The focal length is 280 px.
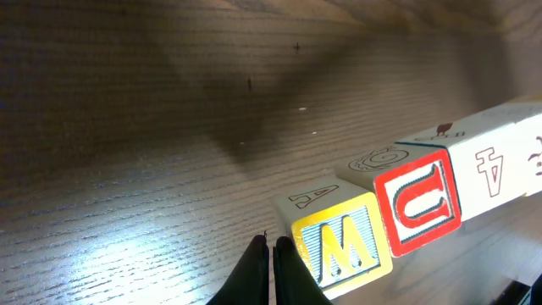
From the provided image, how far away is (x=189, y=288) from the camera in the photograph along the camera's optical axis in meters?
0.144

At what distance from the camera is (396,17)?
0.694 ft

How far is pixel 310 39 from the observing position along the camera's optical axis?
0.168 m

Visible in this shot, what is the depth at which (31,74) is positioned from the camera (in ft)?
0.327

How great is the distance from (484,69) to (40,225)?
16.13 inches

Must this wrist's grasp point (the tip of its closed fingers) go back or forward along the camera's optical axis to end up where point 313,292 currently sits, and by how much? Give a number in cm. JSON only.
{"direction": "back", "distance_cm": 3.7}

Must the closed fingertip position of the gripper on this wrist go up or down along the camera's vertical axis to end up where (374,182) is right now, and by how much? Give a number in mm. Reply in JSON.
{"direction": "up", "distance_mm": 24}

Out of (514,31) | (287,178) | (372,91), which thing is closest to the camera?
(287,178)

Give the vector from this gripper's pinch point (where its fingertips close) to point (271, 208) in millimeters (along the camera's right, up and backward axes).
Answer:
(0, 0, -72)

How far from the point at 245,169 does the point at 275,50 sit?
0.069m

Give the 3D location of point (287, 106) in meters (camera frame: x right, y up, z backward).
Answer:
(0.008, 0.028, -0.165)

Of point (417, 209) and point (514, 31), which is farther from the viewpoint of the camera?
point (514, 31)

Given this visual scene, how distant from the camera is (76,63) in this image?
0.350ft

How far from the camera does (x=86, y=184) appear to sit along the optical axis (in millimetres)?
113

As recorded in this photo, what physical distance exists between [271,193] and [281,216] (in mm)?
70

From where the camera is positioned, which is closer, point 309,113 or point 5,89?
point 5,89

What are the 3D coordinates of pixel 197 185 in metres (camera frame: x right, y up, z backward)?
(-0.039, -0.016, -0.140)

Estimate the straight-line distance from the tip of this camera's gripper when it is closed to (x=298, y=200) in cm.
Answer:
2.0

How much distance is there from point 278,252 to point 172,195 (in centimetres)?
7.4

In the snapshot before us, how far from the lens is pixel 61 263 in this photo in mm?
111

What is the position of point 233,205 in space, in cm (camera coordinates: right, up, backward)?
(-2.2, -2.9, -15.3)

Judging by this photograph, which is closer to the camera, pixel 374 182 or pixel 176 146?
pixel 374 182

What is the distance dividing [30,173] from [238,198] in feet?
0.296

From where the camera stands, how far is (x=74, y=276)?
115 mm

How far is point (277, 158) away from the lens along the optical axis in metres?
0.165

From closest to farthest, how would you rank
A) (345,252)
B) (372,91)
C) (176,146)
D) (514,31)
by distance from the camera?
(345,252)
(176,146)
(372,91)
(514,31)

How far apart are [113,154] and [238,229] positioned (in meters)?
0.076
